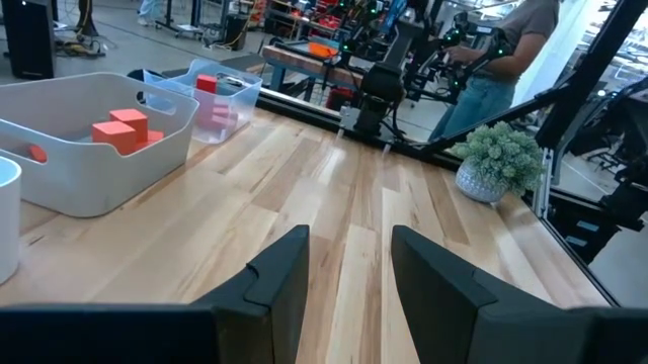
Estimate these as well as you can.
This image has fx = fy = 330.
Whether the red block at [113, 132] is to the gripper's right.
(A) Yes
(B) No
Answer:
B
